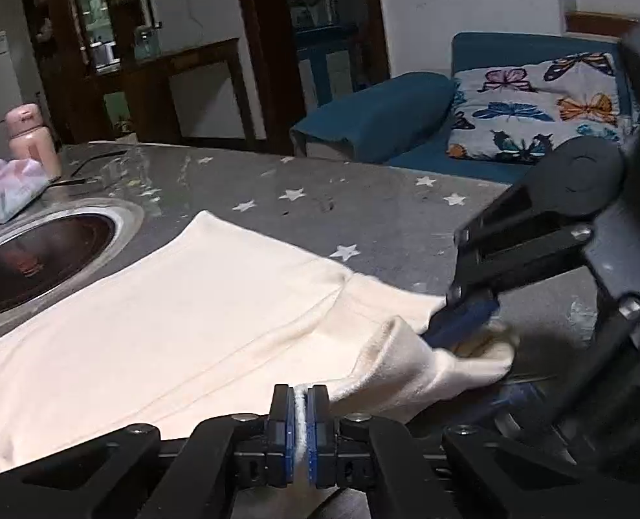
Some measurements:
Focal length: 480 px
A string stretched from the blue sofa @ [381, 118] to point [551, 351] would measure 1208 millimeters.
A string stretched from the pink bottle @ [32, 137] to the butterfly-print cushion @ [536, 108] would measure 1397 millimeters.
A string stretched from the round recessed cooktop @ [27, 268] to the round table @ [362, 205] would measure 366 millimeters.
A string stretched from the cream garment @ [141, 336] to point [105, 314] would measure 52 millimeters.
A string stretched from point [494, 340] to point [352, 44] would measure 3581 millimeters.
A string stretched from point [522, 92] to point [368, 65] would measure 2179 millimeters.
